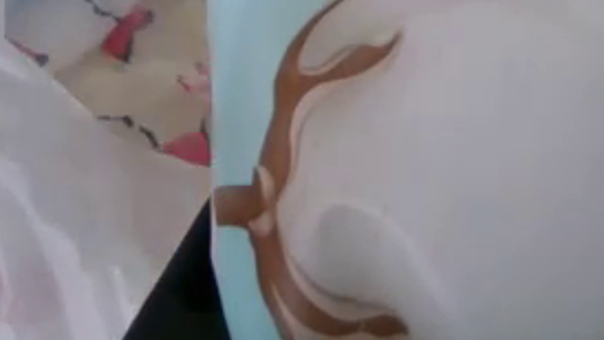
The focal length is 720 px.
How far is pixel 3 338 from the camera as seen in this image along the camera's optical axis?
197 millimetres

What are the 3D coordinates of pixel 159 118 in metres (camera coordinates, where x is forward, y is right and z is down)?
(0.297, -0.054, -0.021)

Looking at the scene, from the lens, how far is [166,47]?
310mm

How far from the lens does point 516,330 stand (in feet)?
0.210

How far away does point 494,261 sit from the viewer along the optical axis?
0.064 m

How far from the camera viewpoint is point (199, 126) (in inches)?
11.74

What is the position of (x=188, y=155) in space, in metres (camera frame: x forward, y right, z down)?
(0.291, -0.042, -0.006)

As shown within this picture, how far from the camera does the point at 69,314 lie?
197 millimetres

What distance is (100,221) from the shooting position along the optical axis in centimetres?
20.1

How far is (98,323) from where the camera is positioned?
0.194 meters

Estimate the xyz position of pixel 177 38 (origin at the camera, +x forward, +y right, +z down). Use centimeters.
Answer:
(31.2, -5.0, -5.5)

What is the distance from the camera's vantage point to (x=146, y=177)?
0.694 feet
